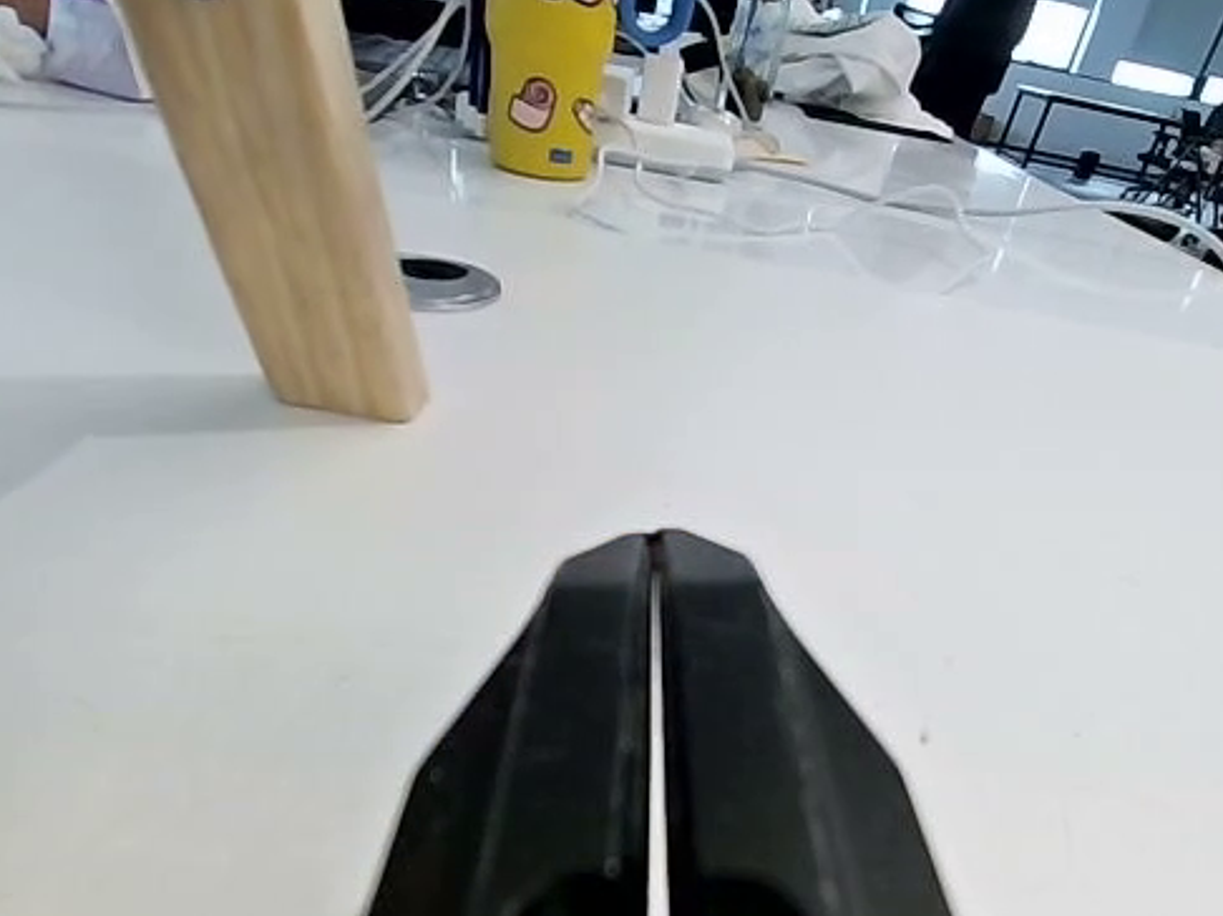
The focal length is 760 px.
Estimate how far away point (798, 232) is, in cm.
47.8
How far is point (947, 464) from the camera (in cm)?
23.2
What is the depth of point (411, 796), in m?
0.063
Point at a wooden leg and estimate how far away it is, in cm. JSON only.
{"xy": [250, 69], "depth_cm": 14.1}
